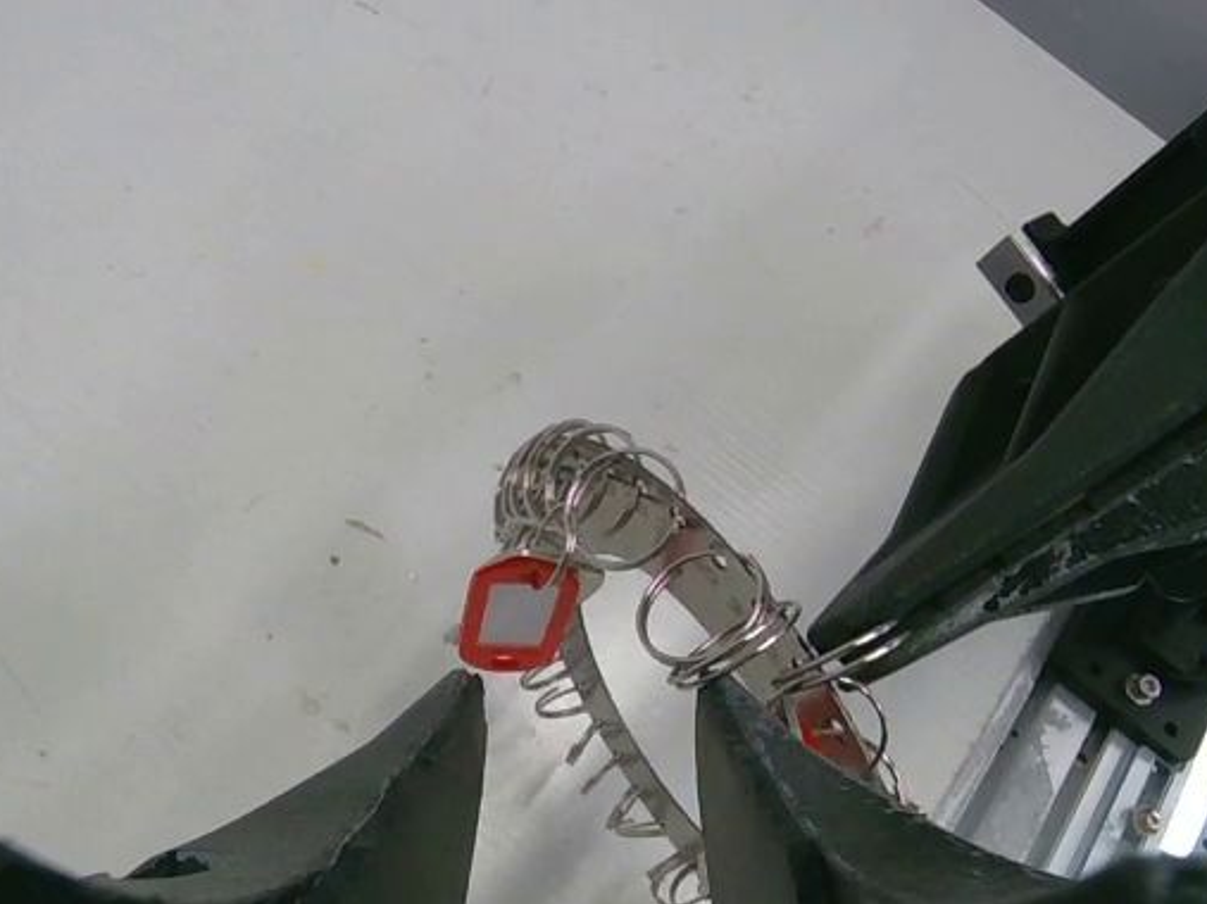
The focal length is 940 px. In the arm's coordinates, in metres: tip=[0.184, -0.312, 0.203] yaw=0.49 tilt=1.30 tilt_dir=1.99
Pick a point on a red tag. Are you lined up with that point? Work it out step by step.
Red tag: at (515, 624)
Spot straight below the gripper: (467, 841)
Offset right in the image: about -0.008 m, ignoring height (the point only appears right of the landing spot because of the viewpoint)
Offset up in the image: about 0.023 m
Image right, in the arm's axes = (cos(yaw), sin(yaw)) = (cos(0.49), sin(0.49)) = (0.882, 0.471)
Image up, in the arm's axes = (-sin(yaw), cos(yaw)) = (-0.471, 0.882)
Move = offset right * image right + offset up * image up = -0.008 * (0.882, 0.471) + 0.023 * (-0.471, 0.882) = (-0.018, 0.017) m
Goal = tip + move = (0.184, -0.312) + (-0.018, 0.017) = (0.166, -0.295) m
Distance to move = sqrt((-0.018)^2 + 0.017^2) = 0.025 m
Lined up (within 0.02 m)? 0.025 >= 0.02, so no
